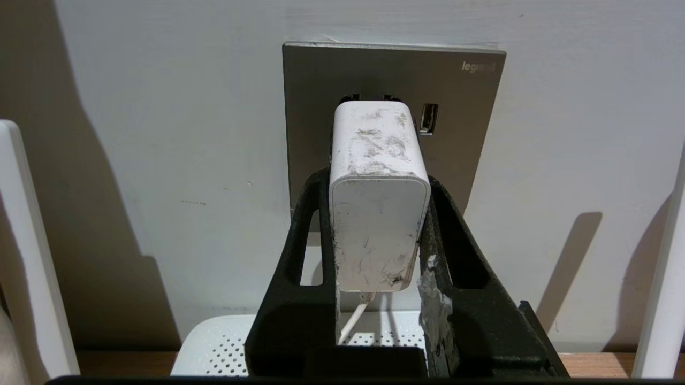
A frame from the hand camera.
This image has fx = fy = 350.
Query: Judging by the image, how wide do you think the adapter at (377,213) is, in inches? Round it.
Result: Something like 1 in.
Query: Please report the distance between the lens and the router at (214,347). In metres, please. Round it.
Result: About 0.19 m from the camera.
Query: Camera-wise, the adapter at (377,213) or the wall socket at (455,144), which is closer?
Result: The adapter sits closer.
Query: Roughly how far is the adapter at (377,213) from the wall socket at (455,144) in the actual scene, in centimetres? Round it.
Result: Somewhere around 7 cm.
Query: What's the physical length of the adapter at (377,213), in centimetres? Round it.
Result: 7 cm end to end.
